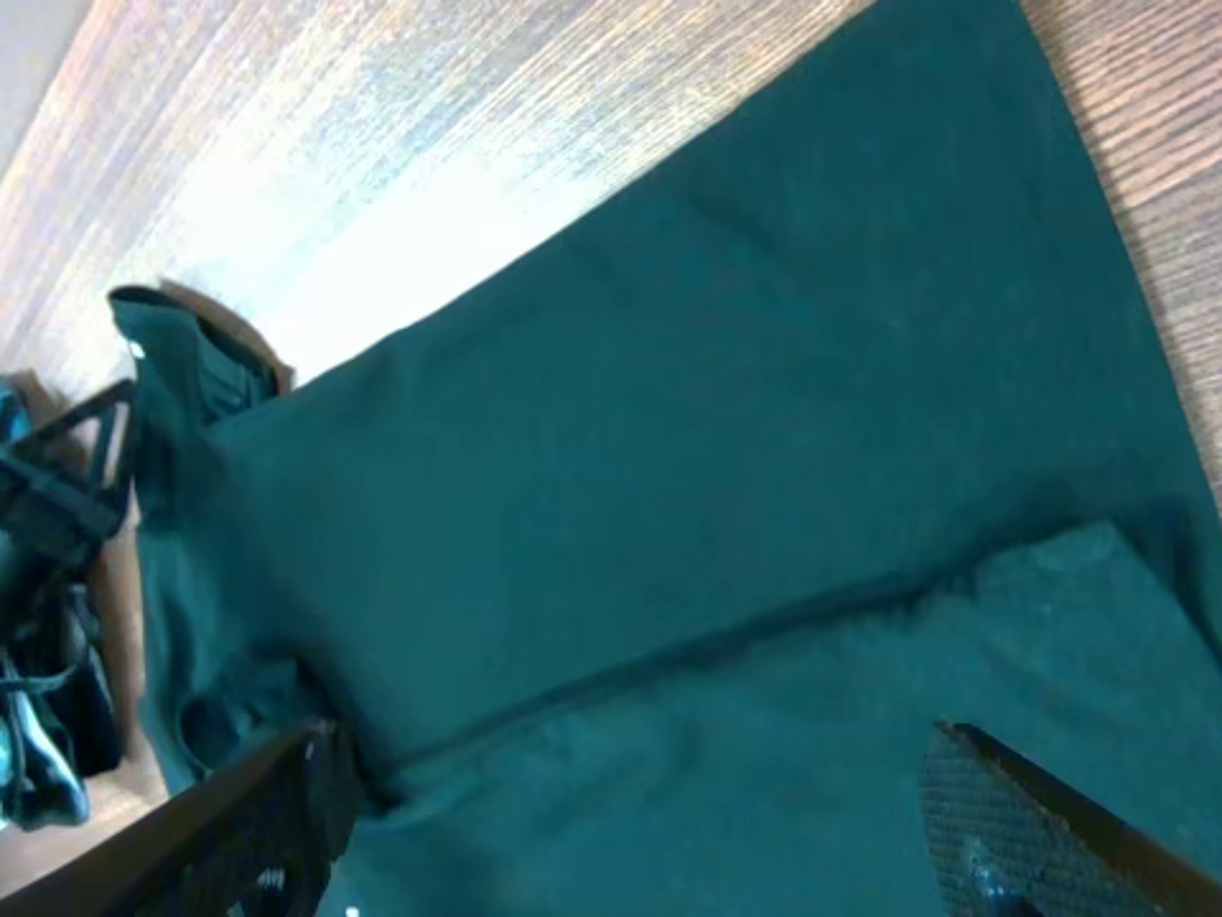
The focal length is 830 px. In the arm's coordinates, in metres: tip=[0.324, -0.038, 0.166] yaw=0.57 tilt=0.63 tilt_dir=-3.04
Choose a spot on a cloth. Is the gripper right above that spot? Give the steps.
Cloth: pixel (800, 390)
Spot straight below the gripper: (969, 495)
Gap right in the image ≈ -0.055 m
Gap up in the image ≈ 0.028 m
Image right, in the arm's axes = (cos(yaw), sin(yaw)) = (cos(0.57), sin(0.57)) = (0.842, 0.540)
Image up, in the arm's axes = (-sin(yaw), cos(yaw)) = (-0.540, 0.842)
Move = gap right · image right + gap up · image up = -0.055 · (0.842, 0.540) + 0.028 · (-0.540, 0.842) = (-0.061, -0.006) m
Target = tip + move = (0.324, -0.038) + (-0.061, -0.006) = (0.263, -0.044) m
Distance to move = √((-0.061)² + (-0.006)²) = 0.061 m
Lined up (within 0.02 m)? 0.061 ≥ 0.02, so no
